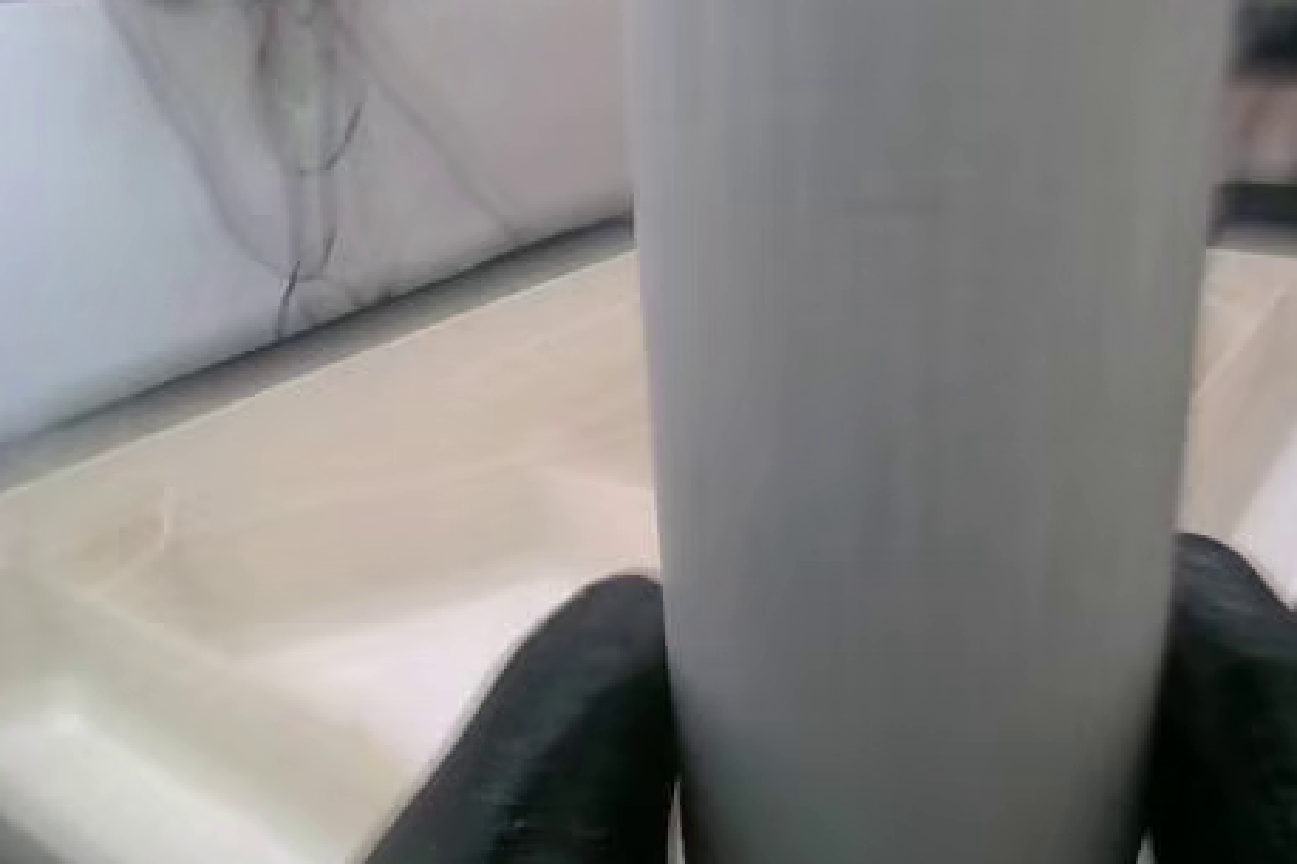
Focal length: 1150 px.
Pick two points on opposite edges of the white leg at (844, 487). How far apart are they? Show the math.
Real span ≈ 3.2 cm
Opposite edges: (661, 487), (1176, 487)
Span in pixels = 1176 - 661 = 515 px
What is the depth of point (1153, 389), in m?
0.067
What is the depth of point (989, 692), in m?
0.069
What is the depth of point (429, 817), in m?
0.065
